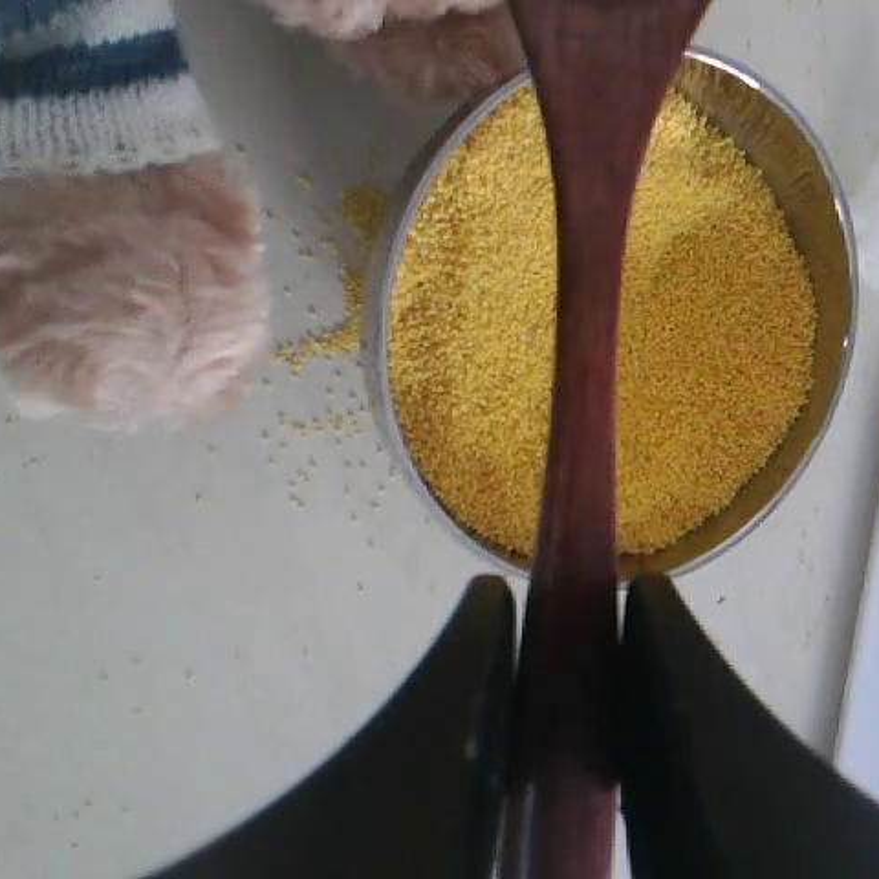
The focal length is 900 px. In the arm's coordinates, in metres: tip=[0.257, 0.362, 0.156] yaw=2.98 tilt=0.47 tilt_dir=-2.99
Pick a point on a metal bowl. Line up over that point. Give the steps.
Metal bowl: pixel (729, 92)
Where the gripper would land: (315, 396)
Error right in the image ≈ 0.095 m
Error up in the image ≈ 0.085 m
Image right, in the arm's axes = (cos(yaw), sin(yaw)) = (cos(2.98), sin(2.98)) = (-0.987, 0.161)
Image up, in the arm's axes = (-sin(yaw), cos(yaw)) = (-0.161, -0.987)
Move = error right · image right + error up · image up = 0.095 · (-0.987, 0.161) + 0.085 · (-0.161, -0.987) = (-0.107, -0.069) m
Target = tip + move = (0.257, 0.362) + (-0.107, -0.069) = (0.150, 0.293) m
Length of the move = √((-0.107)² + (-0.069)²) = 0.127 m
Already lined up (within 0.02 m)? 0.127 ≥ 0.02, so no
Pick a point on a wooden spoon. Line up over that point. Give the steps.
Wooden spoon: pixel (603, 55)
Where the gripper would land: (315, 396)
Error right in the image ≈ 0.002 m
Error up in the image ≈ 0.073 m
Image right, in the arm's axes = (cos(yaw), sin(yaw)) = (cos(2.98), sin(2.98)) = (-0.987, 0.161)
Image up, in the arm's axes = (-sin(yaw), cos(yaw)) = (-0.161, -0.987)
Move = error right · image right + error up · image up = 0.002 · (-0.987, 0.161) + 0.073 · (-0.161, -0.987) = (-0.014, -0.072) m
Target = tip + move = (0.257, 0.362) + (-0.014, -0.072) = (0.243, 0.290) m
Length of the move = √((-0.014)² + (-0.072)²) = 0.073 m
Already lined up (within 0.02 m)? 0.073 ≥ 0.02, so no
